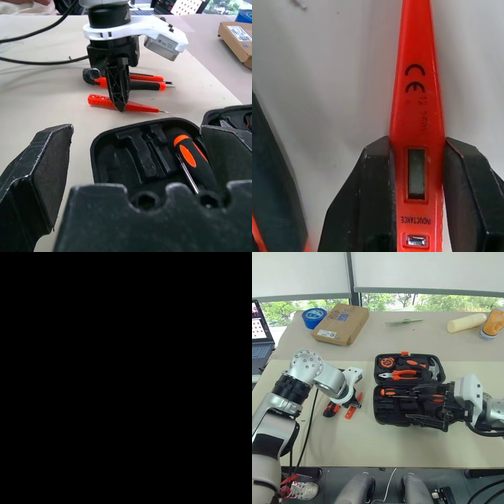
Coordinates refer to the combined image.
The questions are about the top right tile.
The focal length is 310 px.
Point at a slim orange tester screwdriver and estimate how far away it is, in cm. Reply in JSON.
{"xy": [416, 99], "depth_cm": 8.9}
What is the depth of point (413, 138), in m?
0.09
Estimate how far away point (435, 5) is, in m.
0.09
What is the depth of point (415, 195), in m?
0.10
